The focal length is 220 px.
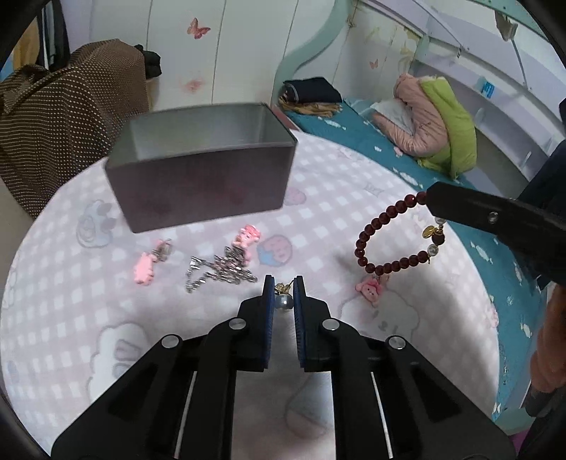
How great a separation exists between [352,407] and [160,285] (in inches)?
5.58

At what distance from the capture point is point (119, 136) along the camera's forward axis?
0.130m

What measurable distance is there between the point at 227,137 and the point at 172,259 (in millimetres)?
143

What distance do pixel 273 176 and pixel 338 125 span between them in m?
1.099

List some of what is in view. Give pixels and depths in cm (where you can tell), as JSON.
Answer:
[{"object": "silver chain", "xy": [219, 273]}, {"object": "checked cloth", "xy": [354, 198], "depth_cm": 23.3}, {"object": "small pearl earring", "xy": [284, 300], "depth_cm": 12.3}, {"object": "dark red bead bracelet", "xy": [368, 248]}, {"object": "open grey tin box", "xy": [201, 170], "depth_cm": 13.8}, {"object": "pink pig charm", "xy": [371, 288], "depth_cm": 16.2}]

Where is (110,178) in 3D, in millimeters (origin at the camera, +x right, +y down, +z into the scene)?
(-117, -34, 110)

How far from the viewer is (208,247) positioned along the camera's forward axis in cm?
16.2

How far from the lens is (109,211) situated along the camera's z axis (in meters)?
0.163

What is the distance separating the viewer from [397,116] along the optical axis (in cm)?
106.4

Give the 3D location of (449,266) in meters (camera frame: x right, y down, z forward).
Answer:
(0.190, 0.044, 0.194)

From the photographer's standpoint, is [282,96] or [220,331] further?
[282,96]

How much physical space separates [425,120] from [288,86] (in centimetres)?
78.6

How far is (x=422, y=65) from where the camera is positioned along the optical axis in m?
1.137

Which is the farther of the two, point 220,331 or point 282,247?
point 282,247

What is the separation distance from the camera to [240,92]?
3.665 feet

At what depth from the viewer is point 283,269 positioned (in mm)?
163

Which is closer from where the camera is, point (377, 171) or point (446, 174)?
point (377, 171)

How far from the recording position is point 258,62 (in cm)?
99.7
